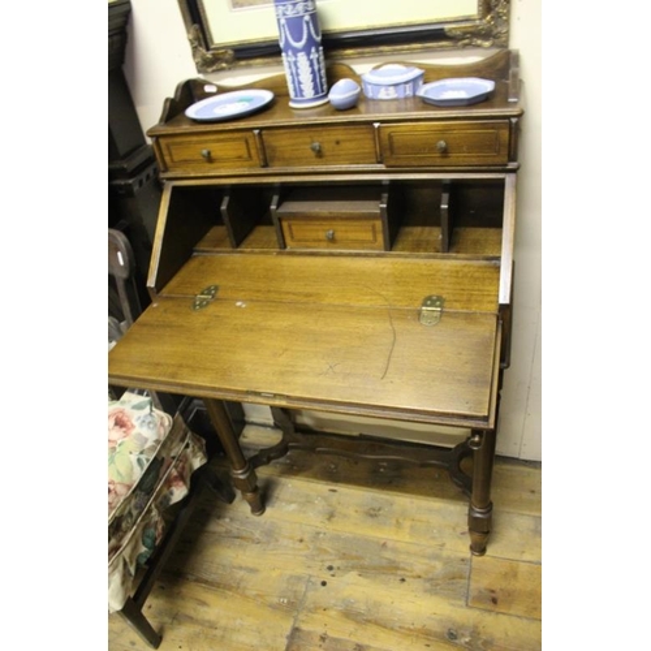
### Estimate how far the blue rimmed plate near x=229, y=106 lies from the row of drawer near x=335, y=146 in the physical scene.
28 cm.

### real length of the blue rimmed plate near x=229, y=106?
19 cm.

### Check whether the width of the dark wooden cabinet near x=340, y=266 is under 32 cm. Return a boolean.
False

